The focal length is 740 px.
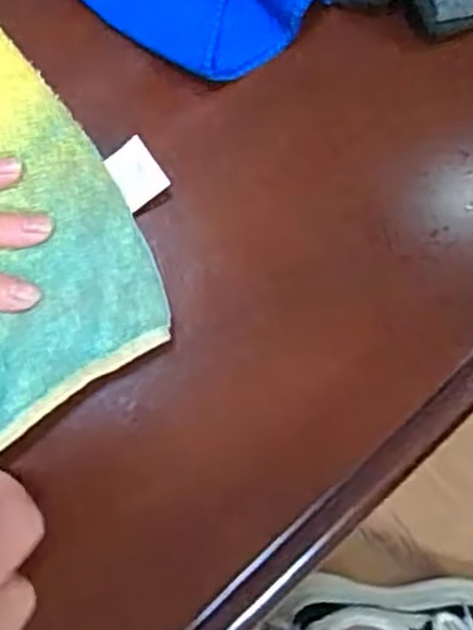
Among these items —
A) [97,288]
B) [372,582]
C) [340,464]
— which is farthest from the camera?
[372,582]

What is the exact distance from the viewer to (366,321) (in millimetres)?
362

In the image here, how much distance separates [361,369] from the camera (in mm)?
359

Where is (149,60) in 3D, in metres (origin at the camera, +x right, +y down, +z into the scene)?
(-0.043, -0.128, 0.359)

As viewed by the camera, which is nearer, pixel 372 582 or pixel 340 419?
pixel 340 419

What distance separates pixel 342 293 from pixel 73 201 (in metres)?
0.132

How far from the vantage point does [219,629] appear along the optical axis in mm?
347

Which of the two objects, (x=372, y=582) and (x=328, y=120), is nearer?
(x=328, y=120)

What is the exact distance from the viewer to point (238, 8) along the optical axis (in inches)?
13.72

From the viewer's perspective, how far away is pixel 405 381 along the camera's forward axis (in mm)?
361

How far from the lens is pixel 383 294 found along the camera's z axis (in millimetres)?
365

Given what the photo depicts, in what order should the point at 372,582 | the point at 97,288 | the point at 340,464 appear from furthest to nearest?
the point at 372,582 > the point at 340,464 > the point at 97,288

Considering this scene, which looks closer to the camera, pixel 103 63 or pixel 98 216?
pixel 98 216

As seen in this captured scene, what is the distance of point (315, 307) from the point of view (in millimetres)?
361

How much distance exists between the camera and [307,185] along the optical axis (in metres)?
0.363

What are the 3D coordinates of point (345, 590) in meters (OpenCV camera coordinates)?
(0.094, 0.246, 0.782)

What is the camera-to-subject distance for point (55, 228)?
0.329 metres

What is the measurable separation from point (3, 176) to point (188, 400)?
13.2 centimetres

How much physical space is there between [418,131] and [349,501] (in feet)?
0.568

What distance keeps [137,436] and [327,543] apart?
0.091 metres

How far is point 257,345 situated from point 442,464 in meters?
0.547

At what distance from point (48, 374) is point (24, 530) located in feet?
0.197

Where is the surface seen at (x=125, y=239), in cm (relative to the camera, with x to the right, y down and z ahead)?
(-4.9, -3.3, 32.3)
